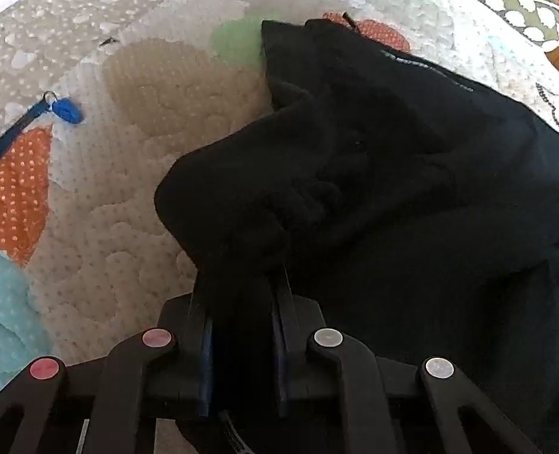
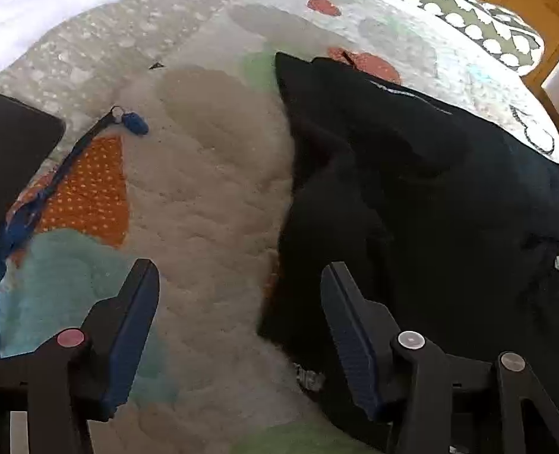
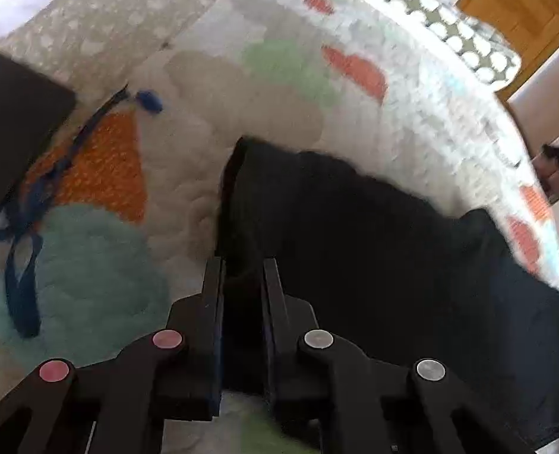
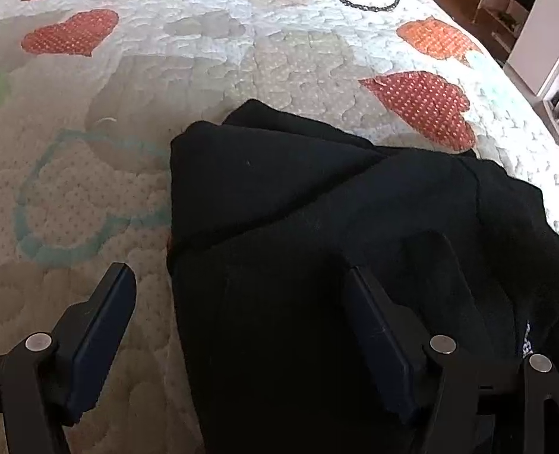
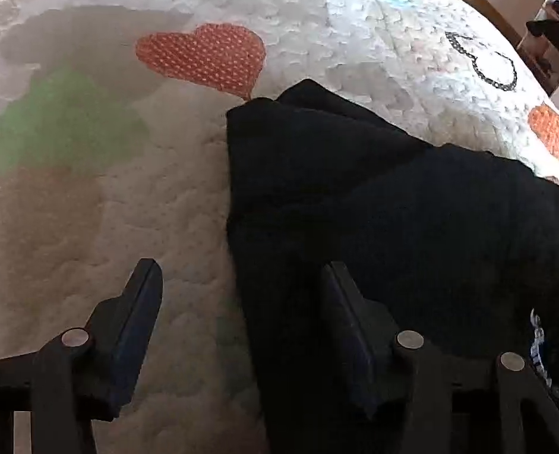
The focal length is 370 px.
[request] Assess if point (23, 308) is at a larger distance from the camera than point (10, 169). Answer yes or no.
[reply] No.
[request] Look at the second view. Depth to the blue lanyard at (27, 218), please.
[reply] Approximately 15.0 cm.
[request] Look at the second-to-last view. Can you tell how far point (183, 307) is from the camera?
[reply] Approximately 11.7 cm.
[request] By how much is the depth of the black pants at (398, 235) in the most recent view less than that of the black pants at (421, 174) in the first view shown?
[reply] 4.8 cm.
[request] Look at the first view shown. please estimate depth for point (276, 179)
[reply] Approximately 12.8 cm.
